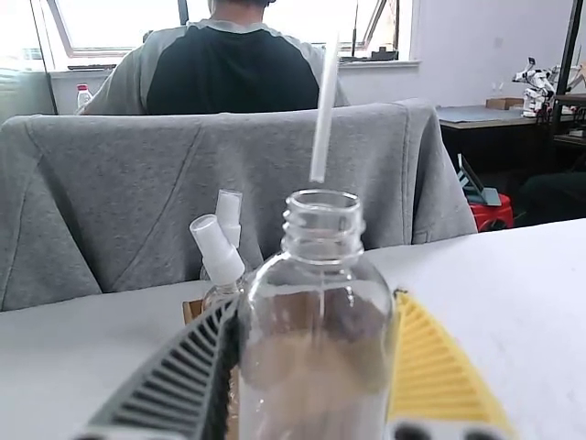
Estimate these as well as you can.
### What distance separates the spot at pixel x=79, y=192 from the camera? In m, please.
0.399 m

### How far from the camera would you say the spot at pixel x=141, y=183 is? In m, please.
0.408 m

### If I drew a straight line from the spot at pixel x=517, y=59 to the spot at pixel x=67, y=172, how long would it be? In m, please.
2.906 m

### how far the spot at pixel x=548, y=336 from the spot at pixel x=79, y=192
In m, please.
0.433 m

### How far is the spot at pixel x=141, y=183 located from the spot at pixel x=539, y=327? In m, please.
0.380 m

